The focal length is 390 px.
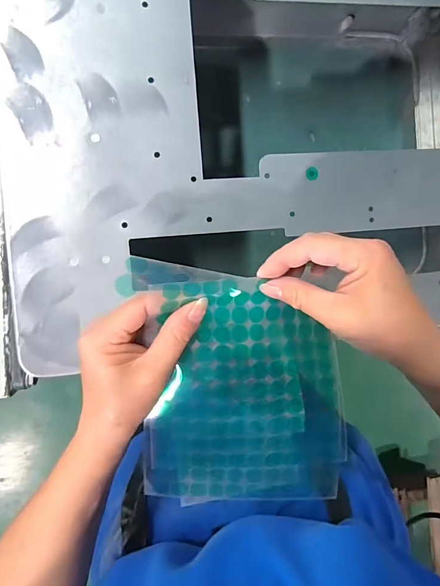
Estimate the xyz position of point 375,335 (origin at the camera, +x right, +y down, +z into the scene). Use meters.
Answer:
(0.092, 0.023, 0.229)

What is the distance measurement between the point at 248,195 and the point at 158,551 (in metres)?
0.267

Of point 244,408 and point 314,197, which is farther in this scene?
point 314,197

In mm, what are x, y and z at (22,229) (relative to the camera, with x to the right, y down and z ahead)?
(-149, -50, 295)

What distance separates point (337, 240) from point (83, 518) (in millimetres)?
237

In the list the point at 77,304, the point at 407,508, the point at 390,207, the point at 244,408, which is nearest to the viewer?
the point at 244,408

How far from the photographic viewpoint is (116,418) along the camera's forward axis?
0.245m

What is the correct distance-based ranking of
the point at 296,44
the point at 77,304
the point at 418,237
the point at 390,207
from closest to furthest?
1. the point at 77,304
2. the point at 390,207
3. the point at 296,44
4. the point at 418,237

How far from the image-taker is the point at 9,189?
293 mm

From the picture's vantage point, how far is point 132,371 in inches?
9.55

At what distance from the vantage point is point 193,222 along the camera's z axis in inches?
12.51

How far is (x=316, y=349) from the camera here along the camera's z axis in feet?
0.953

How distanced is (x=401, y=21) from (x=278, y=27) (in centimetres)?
14.9

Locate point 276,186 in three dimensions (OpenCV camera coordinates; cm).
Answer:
(4.9, -9.3, 32.3)

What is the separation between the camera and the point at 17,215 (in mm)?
294

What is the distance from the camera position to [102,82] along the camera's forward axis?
0.291m

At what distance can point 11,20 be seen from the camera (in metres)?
0.274

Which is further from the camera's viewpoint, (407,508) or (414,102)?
(407,508)

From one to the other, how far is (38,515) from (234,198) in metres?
0.257

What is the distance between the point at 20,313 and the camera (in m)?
0.306

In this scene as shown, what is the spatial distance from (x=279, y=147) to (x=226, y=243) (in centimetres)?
13.3

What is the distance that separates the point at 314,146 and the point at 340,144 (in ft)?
0.115
